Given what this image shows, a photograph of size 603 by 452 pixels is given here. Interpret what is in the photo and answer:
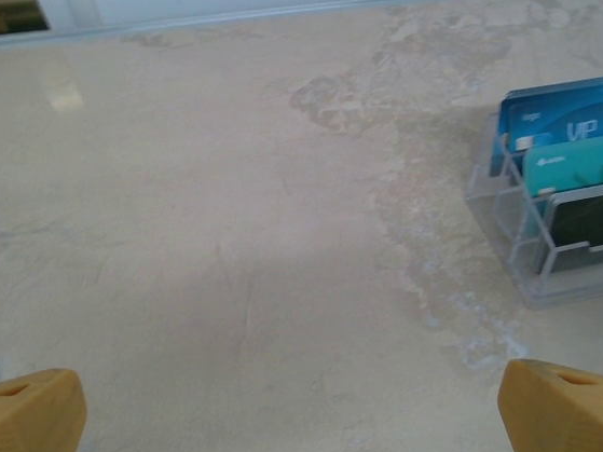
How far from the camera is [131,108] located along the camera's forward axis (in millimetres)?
380

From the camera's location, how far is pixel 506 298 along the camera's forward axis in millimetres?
282

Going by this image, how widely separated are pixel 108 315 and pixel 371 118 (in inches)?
10.55

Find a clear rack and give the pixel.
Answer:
(493, 205)

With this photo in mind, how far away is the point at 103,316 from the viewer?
0.265 metres

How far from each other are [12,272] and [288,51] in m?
0.322

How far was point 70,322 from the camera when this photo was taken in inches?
10.32

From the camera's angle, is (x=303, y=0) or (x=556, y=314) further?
(x=303, y=0)

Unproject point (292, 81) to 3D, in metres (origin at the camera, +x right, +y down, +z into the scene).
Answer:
(-0.009, -0.139, 0.406)

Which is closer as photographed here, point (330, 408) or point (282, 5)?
point (330, 408)

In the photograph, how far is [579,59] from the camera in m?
0.436

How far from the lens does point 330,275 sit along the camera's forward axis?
28.8 centimetres

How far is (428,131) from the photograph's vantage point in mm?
371

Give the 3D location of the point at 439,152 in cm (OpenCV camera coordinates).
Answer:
(11.5, -6.1, 35.6)

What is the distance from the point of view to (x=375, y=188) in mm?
333

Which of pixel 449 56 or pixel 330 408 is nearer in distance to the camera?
pixel 330 408

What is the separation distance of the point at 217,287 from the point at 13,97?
292mm

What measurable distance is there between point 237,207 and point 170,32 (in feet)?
0.834
